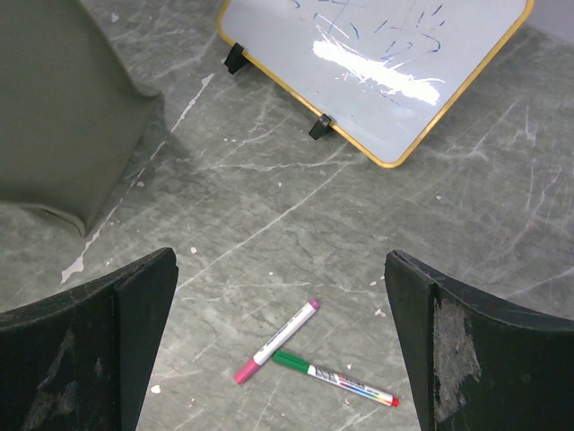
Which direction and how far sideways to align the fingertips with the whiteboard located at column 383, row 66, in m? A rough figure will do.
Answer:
0.10 meters right
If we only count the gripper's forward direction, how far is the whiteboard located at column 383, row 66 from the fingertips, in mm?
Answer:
approximately 285 millimeters
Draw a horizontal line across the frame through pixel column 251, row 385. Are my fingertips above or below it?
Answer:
above
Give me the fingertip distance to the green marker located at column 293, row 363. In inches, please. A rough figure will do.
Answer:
approximately 11 inches
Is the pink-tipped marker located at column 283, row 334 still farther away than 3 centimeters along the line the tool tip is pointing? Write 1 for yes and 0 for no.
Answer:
1
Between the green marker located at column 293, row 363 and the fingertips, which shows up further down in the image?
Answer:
the green marker located at column 293, row 363
